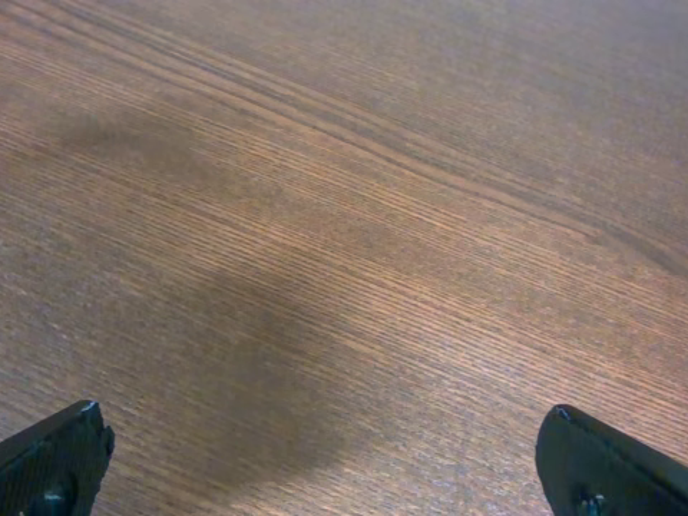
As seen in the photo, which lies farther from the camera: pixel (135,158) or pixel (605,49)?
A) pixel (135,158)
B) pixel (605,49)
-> B)
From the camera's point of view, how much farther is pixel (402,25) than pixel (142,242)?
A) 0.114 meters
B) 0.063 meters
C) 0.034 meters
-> A)
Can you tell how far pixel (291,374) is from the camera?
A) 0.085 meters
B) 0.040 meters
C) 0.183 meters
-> C)
